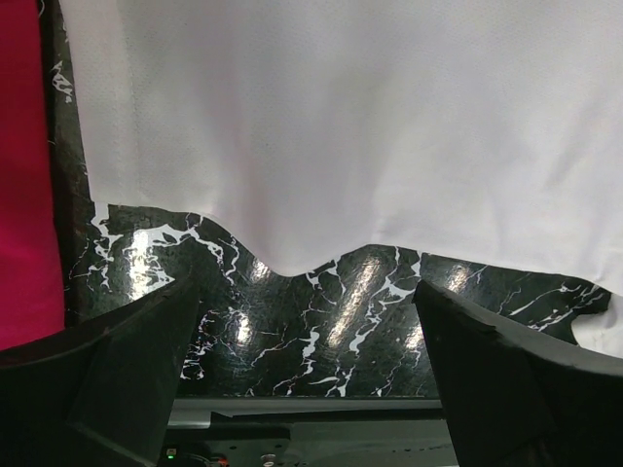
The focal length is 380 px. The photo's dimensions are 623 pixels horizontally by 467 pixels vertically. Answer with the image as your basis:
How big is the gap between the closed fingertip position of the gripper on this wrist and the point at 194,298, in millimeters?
45

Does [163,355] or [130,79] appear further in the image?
[130,79]

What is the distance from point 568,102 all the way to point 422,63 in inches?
2.96

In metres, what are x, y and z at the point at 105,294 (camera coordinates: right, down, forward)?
(-0.111, 0.031, 0.202)

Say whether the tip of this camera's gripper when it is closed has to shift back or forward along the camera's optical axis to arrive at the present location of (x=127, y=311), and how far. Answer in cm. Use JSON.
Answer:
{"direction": "back", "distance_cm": 4.4}

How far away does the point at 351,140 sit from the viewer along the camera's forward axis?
16.6 cm

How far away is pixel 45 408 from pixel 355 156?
0.462 feet

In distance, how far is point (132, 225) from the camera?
0.176 m

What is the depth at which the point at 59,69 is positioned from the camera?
131 millimetres

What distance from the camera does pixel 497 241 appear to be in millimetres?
222

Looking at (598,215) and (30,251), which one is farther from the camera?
(598,215)

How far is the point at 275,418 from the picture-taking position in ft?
1.069

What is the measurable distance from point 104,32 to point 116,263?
0.353ft

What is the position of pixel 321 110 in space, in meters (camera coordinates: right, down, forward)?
(0.004, -0.052, 0.155)

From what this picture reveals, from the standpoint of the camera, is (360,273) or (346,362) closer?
(360,273)

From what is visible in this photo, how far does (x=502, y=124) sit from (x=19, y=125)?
191 millimetres

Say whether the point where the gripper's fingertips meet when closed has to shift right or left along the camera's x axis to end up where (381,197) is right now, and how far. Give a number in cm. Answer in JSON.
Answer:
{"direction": "right", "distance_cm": 3.6}

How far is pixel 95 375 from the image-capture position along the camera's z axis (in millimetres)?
81

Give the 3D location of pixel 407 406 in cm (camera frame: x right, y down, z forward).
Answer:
(8.7, 15.6, 34.8)

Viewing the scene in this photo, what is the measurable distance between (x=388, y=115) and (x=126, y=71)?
0.103 metres

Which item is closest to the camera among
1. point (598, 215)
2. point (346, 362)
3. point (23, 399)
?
point (23, 399)

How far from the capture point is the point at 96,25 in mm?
124

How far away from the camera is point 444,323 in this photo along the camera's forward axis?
12.2 cm

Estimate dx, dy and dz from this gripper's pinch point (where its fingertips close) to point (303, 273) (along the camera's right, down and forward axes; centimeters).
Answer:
(-0.4, 0.1, 6.5)

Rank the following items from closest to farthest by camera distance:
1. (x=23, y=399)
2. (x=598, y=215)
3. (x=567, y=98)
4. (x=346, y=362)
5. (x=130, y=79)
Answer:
(x=23, y=399) < (x=130, y=79) < (x=567, y=98) < (x=598, y=215) < (x=346, y=362)

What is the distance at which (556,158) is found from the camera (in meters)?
0.189

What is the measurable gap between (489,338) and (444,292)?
0.122ft
